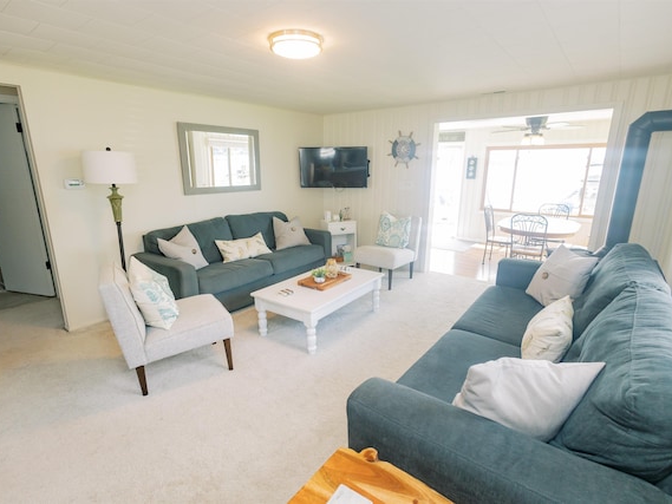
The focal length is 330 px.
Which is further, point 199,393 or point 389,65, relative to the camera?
point 389,65

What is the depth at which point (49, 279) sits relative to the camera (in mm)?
4048

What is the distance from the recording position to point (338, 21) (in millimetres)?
1966

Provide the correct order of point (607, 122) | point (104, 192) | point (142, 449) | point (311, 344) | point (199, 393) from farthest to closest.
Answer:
1. point (607, 122)
2. point (104, 192)
3. point (311, 344)
4. point (199, 393)
5. point (142, 449)

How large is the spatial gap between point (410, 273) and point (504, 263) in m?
1.74

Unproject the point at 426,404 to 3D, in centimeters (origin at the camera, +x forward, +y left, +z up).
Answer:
(114, -31, -52)

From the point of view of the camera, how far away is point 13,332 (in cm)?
317

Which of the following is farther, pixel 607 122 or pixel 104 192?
pixel 607 122

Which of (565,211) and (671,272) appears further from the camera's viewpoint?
(565,211)

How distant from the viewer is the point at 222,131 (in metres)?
4.22

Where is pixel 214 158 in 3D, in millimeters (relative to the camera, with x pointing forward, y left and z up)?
(4209, 1516, 1167)

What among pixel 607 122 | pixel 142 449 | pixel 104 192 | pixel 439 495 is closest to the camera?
pixel 439 495

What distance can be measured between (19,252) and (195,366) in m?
3.16

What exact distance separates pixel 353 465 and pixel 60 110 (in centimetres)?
370

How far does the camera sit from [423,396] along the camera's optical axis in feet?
3.92

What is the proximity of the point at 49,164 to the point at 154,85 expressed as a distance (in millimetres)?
1240

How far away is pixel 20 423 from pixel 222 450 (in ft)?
4.28

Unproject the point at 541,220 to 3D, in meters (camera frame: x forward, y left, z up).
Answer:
(5.05, -3.16, 0.49)

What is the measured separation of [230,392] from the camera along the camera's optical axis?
90.3 inches

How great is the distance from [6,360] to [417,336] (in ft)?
11.1

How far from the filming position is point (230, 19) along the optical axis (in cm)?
195

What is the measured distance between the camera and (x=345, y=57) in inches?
102

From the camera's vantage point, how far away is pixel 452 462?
0.96 meters
